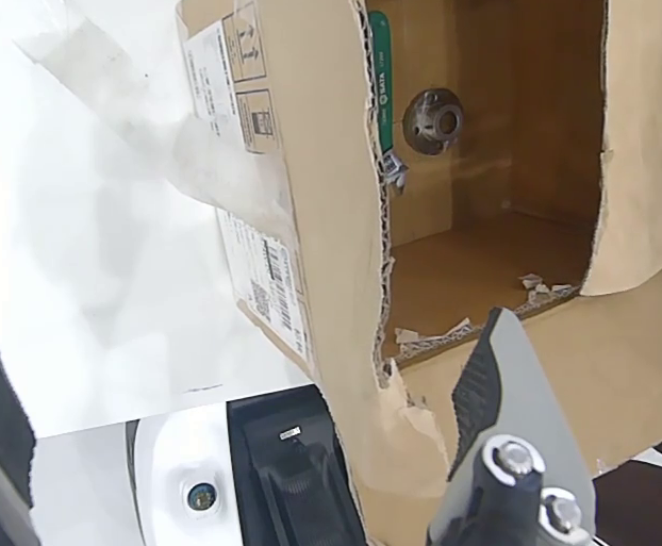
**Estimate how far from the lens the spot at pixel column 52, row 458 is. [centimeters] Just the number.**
99.1

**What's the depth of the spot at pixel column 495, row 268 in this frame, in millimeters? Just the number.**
427

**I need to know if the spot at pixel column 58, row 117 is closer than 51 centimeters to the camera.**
Yes

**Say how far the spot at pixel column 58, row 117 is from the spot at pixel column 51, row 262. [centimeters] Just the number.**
10.5

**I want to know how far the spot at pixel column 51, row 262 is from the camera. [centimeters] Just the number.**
35.0

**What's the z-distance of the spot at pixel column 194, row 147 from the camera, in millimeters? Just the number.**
370

